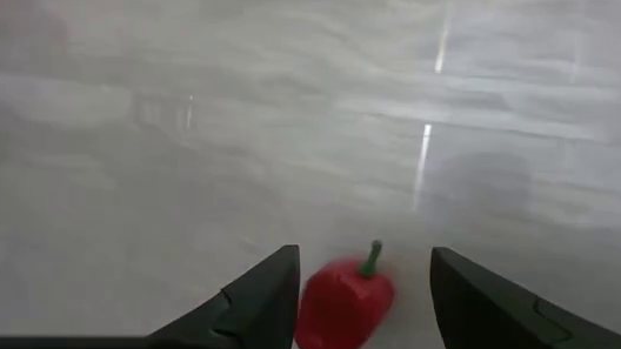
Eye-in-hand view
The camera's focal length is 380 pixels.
[request] The red pepper located at 347,297 — how wide is it in reality? Answer in centimeters. Return JSON.
[reply] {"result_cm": 3.5}
[request] what depth is the green stem located at 368,269 at
Answer in centimeters. Return JSON.
[reply] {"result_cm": 12.6}
